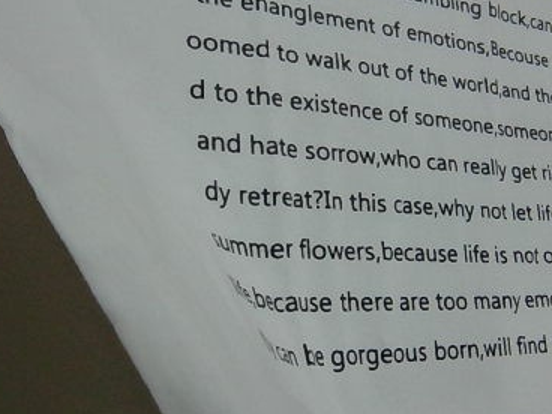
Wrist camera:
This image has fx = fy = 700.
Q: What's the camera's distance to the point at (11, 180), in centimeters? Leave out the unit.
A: 25.0
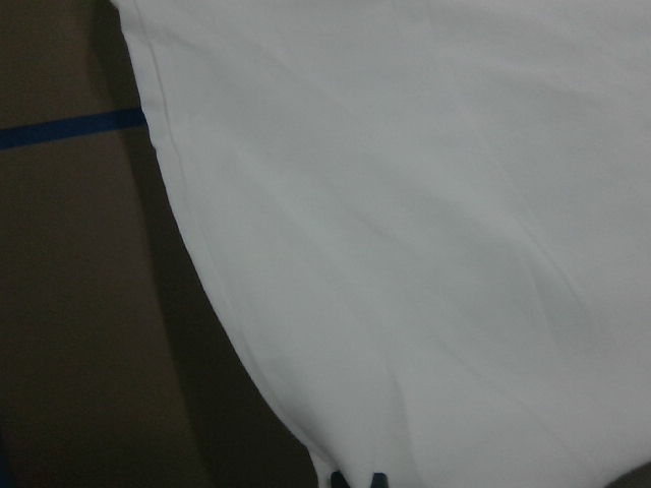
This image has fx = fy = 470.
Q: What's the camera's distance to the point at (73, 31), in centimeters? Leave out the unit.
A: 26.4
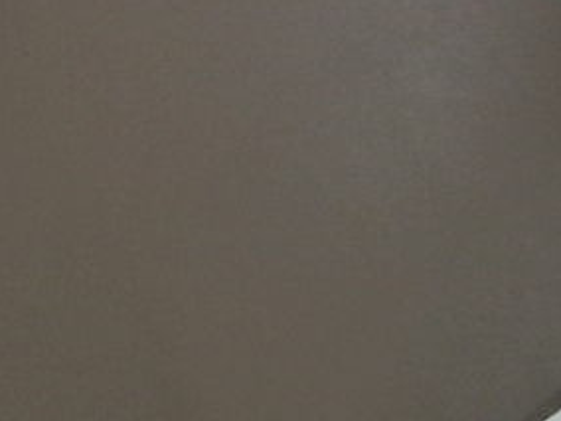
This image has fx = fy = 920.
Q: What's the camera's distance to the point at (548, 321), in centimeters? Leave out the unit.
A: 24.8
